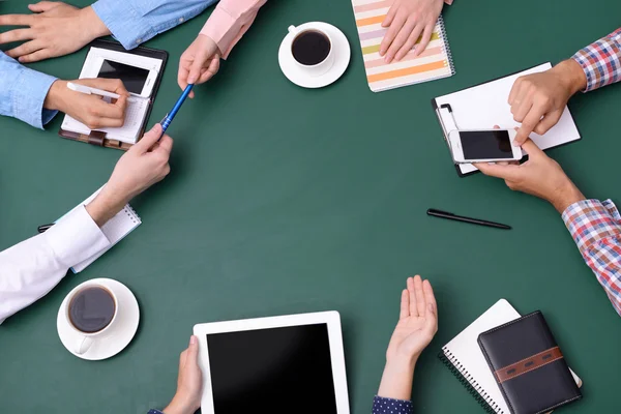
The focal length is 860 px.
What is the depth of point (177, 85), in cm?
154.1
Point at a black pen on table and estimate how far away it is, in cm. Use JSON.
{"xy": [466, 219], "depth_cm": 142.9}
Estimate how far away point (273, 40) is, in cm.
154.4
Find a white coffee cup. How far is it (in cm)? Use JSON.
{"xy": [82, 334], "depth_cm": 138.0}
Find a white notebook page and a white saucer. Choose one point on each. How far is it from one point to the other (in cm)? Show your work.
White notebook page: pixel (500, 112), depth ≈ 146.3 cm
White saucer: pixel (114, 331), depth ≈ 141.9 cm
Gap in the image plane ≈ 74.5 cm
Depth gap = 146.3 - 141.9 = 4.4 cm
Straight-line distance = sqrt(gap in the image plane^2 + depth gap^2) = sqrt(74.5^2 + 4.4^2) = 74.6 cm
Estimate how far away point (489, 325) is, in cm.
139.0
